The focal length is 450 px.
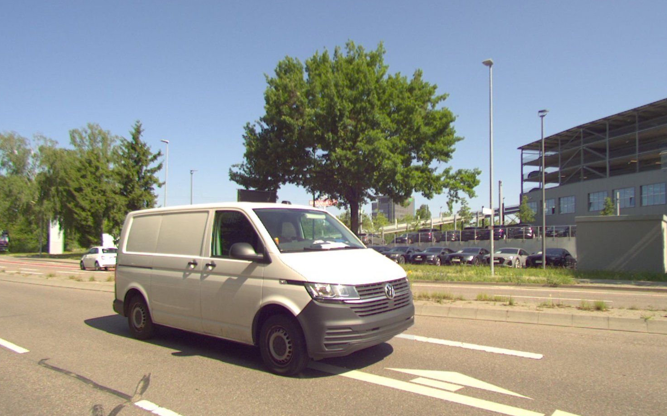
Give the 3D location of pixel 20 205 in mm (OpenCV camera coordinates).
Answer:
(-44058, -334, 65062)

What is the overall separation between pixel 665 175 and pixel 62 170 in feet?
258

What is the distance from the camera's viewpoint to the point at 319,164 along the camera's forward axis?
2969 centimetres

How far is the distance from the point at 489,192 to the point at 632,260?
730 centimetres

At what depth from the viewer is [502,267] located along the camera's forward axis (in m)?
25.0

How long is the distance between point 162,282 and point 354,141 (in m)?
21.8

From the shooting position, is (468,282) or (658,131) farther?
(658,131)

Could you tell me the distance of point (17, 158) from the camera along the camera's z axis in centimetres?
6761

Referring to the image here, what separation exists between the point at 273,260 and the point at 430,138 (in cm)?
1990

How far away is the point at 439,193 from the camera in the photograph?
2875 centimetres

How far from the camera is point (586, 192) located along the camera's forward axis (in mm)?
76744

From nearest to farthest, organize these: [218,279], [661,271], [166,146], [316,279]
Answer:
[218,279] < [316,279] < [661,271] < [166,146]

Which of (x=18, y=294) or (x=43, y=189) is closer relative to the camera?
(x=18, y=294)

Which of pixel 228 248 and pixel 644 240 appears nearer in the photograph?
pixel 228 248

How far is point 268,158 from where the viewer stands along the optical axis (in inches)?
1033

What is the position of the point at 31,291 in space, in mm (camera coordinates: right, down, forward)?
(-9359, 2525, 14178)

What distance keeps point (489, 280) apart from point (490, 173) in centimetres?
598

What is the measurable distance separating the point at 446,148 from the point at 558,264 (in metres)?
8.47

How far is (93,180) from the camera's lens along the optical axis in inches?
2044

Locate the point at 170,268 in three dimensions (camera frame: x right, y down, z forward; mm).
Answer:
(-2166, 783, 6035)

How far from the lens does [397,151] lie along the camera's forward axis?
27.2 metres

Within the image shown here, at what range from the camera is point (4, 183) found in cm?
6848

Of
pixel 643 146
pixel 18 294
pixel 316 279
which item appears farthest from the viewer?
pixel 643 146
